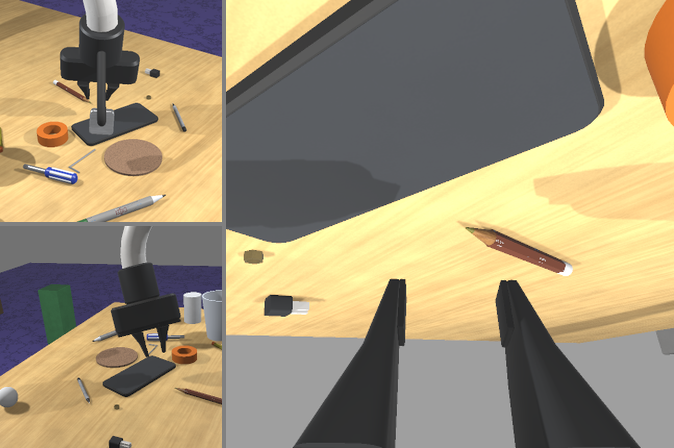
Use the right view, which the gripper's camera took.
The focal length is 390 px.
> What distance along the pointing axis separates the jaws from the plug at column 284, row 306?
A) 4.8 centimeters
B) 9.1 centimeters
B
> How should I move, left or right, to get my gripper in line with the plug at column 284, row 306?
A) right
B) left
B
